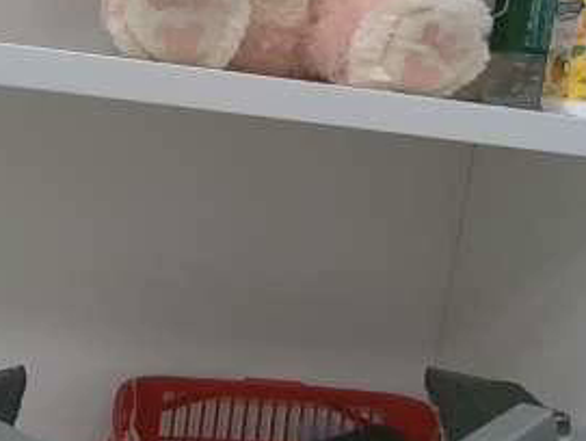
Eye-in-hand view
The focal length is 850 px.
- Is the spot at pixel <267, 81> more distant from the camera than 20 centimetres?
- yep
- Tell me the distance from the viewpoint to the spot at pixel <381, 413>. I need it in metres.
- From where the picture was taken, the spot at pixel <381, 413> is about 0.676 metres away.
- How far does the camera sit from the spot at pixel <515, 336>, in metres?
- The spot at pixel <515, 336> has a depth from the camera of 0.584 metres.
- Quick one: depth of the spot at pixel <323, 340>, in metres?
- The distance between the lens and the spot at pixel <323, 340> is 0.670 metres.
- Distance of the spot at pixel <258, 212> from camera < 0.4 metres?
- nope
